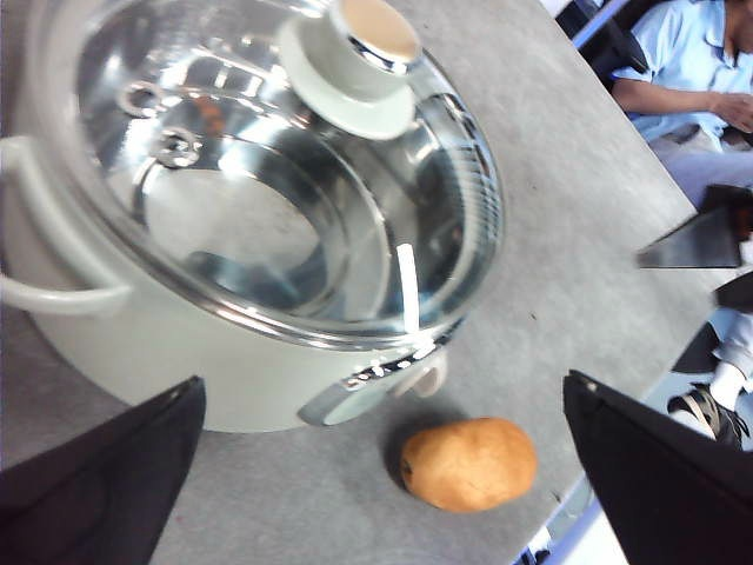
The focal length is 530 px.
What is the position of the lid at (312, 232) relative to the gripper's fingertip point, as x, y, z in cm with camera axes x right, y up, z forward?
(-5.4, 6.4, 26.1)
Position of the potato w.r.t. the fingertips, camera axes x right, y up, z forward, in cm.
(5.5, -8.8, 20.4)
